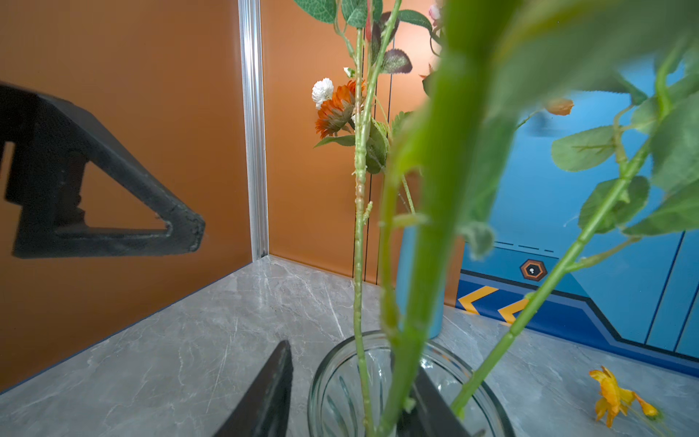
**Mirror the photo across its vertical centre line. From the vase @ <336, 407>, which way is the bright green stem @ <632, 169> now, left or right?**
left

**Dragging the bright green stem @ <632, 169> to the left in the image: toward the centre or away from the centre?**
toward the centre

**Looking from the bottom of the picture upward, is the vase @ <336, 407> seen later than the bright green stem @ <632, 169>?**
no

